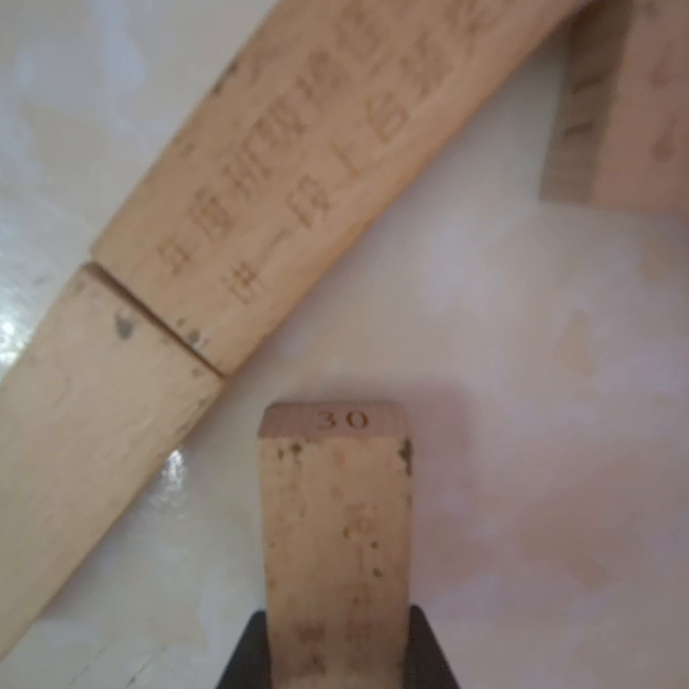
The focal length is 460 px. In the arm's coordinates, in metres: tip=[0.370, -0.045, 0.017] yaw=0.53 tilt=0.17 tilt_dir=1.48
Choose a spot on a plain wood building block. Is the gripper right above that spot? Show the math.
Plain wood building block: at (105, 395)
Where the gripper would land: (326, 636)
Gap right in the picture: about -0.034 m
Gap up in the picture: about 0.055 m
Picture right, in the arm's axes = (cos(yaw), sin(yaw)) = (cos(0.53), sin(0.53)) = (0.863, 0.506)
Picture up, in the arm's axes = (-sin(yaw), cos(yaw)) = (-0.506, 0.863)
Move = gap right * picture right + gap up * picture up = -0.034 * (0.863, 0.506) + 0.055 * (-0.506, 0.863) = (-0.057, 0.030) m
Target = tip + move = (0.370, -0.045) + (-0.057, 0.030) = (0.313, -0.015) m
Distance to move = sqrt((-0.057)^2 + 0.030^2) = 0.064 m
Lined up (within 0.02 m)? 0.064 >= 0.02, so no
